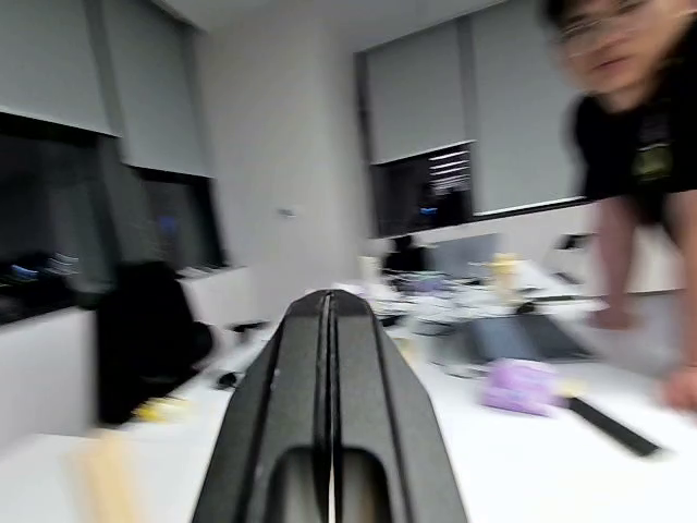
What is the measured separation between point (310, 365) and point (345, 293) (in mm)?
30

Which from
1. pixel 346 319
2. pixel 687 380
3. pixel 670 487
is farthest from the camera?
pixel 687 380

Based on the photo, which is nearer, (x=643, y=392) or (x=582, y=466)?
(x=582, y=466)

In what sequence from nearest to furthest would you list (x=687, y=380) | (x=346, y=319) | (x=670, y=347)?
(x=346, y=319) < (x=687, y=380) < (x=670, y=347)

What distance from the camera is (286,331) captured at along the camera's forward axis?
75 mm

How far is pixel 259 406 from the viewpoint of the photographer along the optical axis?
0.062m

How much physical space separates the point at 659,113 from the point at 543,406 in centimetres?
55.1

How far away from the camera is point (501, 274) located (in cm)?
113.5

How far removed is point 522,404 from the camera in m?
0.580

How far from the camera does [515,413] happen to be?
23.07 inches

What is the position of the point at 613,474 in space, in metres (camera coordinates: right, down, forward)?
(0.361, 0.254, 0.430)

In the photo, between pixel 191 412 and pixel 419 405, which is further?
pixel 191 412

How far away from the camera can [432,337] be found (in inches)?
39.13

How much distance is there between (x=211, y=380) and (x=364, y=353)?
95.9 centimetres

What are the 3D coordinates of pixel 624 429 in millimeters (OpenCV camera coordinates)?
(433, 226, 499)

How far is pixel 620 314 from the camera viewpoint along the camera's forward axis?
83.0 centimetres

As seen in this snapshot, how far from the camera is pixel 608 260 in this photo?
0.824 meters

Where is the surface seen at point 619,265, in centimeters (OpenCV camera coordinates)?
(68.8, -3.8, 81.2)

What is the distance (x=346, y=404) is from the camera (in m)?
0.061

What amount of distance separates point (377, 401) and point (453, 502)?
0.74 inches

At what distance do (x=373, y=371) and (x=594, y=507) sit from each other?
0.505 meters

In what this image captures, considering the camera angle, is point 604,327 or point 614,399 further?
point 604,327
